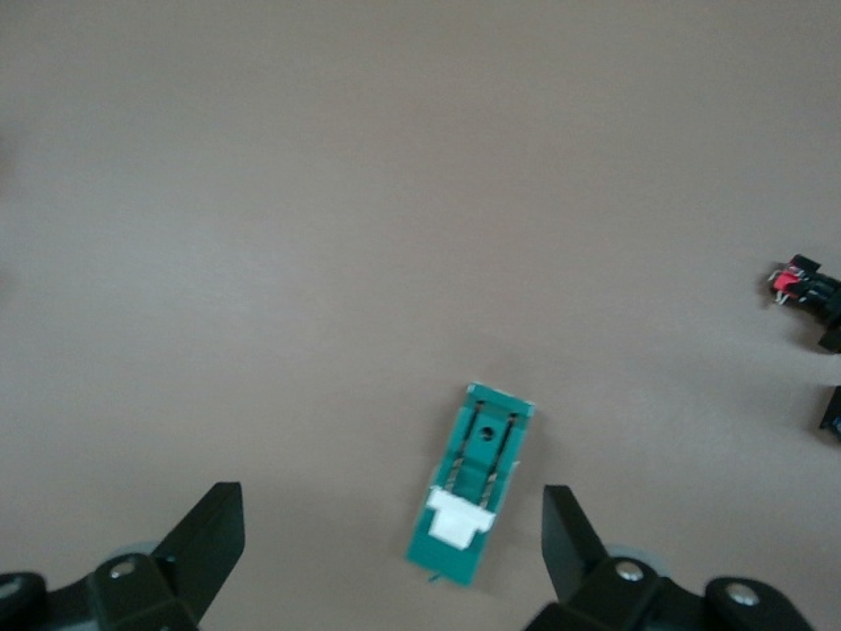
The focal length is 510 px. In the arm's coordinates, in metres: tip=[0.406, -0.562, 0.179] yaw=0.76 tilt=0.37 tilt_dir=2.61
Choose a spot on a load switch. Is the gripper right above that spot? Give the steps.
Load switch: pixel (472, 505)
Spot straight below the gripper: (434, 488)
Error right in the image ≈ 0.022 m
Error up in the image ≈ -0.010 m
Image right, in the arm's axes = (cos(yaw), sin(yaw)) = (cos(0.76), sin(0.76)) = (0.725, 0.689)
Image up, in the arm's axes = (-sin(yaw), cos(yaw)) = (-0.689, 0.725)
Move = error right · image right + error up · image up = 0.022 · (0.725, 0.689) + (-0.010) · (-0.689, 0.725) = (0.023, 0.008) m
New position = tip + move = (0.406, -0.562) + (0.023, 0.008) = (0.429, -0.554) m
Distance to move = √(0.023² + 0.008²) = 0.024 m
Lined up (within 0.02 m)? 0.024 ≥ 0.02, so no
